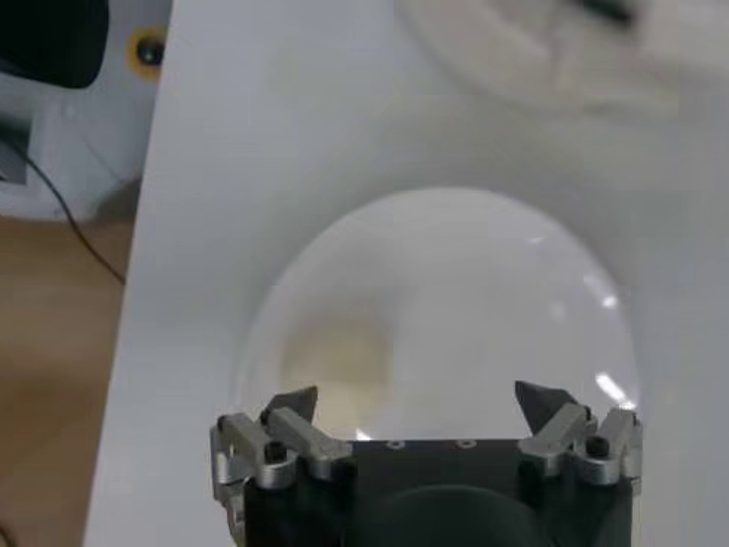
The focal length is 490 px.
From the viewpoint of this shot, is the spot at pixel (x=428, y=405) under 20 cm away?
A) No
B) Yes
A

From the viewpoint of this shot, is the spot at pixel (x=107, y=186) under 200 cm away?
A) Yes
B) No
A

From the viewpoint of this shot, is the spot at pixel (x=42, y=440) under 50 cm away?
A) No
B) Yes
A

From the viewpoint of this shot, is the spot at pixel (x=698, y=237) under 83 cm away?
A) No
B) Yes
B

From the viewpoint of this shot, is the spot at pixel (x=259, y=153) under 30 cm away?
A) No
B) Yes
A

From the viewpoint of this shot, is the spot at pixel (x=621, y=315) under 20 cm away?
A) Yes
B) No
B

